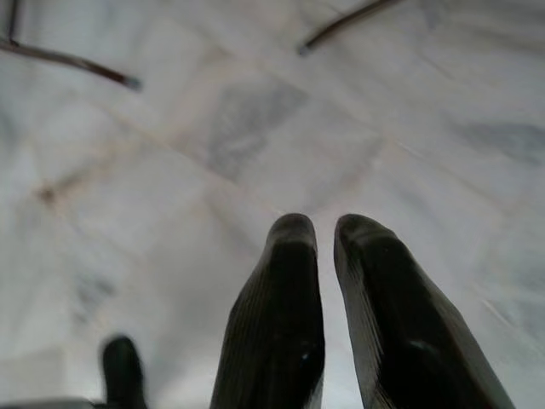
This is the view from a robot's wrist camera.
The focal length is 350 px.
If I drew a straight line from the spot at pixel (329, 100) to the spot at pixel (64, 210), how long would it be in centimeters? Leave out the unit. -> 63.3
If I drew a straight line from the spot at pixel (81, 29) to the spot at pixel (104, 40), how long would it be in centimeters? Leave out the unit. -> 7.2
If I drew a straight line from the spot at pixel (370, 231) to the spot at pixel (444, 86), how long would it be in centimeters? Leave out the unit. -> 83.4
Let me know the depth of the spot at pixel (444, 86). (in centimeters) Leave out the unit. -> 77.7
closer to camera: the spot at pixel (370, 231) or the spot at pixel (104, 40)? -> spot at pixel (370, 231)
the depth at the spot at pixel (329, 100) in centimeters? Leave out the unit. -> 76.4
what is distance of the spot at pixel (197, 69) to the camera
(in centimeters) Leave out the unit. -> 80.5
